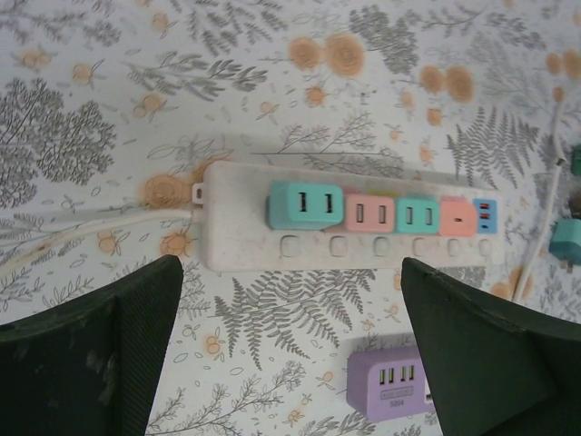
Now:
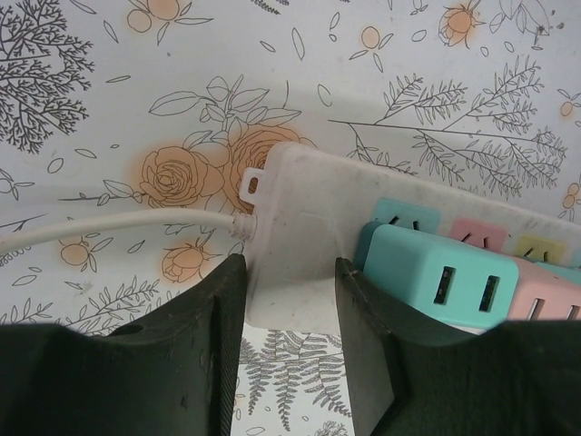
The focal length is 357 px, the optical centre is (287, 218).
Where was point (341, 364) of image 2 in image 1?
[289, 313]
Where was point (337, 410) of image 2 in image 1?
[293, 351]
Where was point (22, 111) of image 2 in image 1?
[78, 163]
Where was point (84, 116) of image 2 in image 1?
[111, 163]
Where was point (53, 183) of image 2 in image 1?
[94, 202]
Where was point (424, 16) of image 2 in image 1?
[294, 94]
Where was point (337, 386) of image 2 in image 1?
[289, 331]
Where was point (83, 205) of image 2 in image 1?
[111, 213]
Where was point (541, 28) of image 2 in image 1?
[363, 93]
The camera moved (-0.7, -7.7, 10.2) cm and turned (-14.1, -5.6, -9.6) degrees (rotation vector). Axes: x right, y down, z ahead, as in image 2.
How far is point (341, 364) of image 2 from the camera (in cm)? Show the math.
Match in image 1: (289, 313)
Lens distortion: small
Without the rotation = (289, 313) rotated by (14.1, 5.6, 9.6) degrees = (315, 225)
Disparity in y = 225 − 364 = -139 px
Pixels from centre = 225 − 218 = 7 px
Depth = (focal length × move down − pixels from centre × move ahead) ÷ disparity = (357 × (-7.7) − 7 × 10.2) ÷ (-139) = (-2748.9 − 71.4) ÷ (-139) = -2820.3 ÷ (-139) = 20.3 cm
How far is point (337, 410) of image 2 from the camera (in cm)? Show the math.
Match in image 1: (293, 351)
Lens distortion: small
Without the rotation = (293, 351) rotated by (14.1, 5.6, 9.6) degrees = (313, 260)
Disparity in y = 260 − 410 = -150 px
Pixels from centre = 260 − 218 = 42 px
Depth = (focal length × move down − pixels from centre × move ahead) ÷ disparity = (357 × (-7.7) − 42 × 10.2) ÷ (-150) = (-2748.9 − 428.4) ÷ (-150) = -3177.3 ÷ (-150) = 21.2 cm
